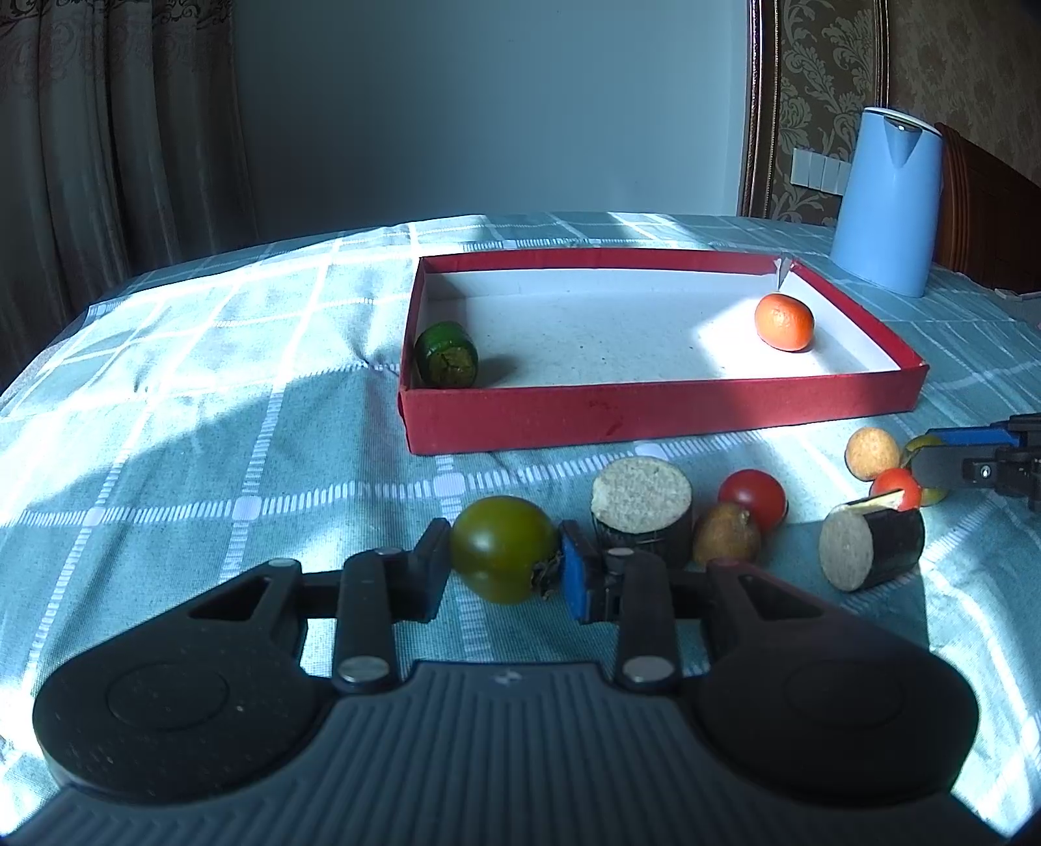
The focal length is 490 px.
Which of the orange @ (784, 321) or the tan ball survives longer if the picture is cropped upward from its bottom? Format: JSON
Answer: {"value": "the orange"}
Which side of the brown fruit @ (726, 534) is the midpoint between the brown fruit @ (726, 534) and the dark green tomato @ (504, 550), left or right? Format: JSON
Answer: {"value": "left"}
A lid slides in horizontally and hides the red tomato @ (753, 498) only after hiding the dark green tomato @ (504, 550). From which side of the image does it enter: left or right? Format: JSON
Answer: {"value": "left"}
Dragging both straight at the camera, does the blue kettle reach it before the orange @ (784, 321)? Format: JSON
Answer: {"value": "no"}
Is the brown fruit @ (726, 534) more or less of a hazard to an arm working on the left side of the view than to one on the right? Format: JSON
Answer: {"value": "less"}
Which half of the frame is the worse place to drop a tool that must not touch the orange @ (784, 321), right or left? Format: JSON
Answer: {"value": "right"}
